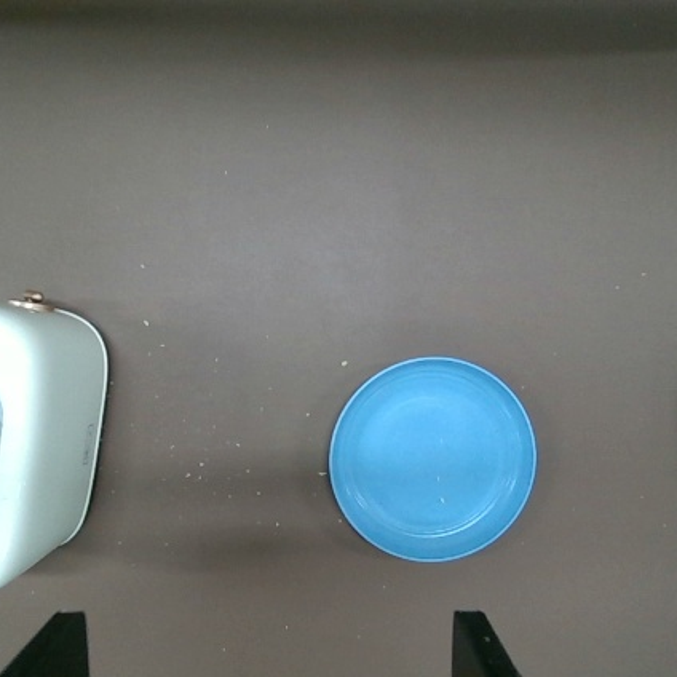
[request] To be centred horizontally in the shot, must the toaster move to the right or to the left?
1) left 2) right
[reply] 2
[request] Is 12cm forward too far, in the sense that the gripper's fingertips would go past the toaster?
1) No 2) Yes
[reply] 1
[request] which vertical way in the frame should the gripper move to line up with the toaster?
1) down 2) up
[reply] 2
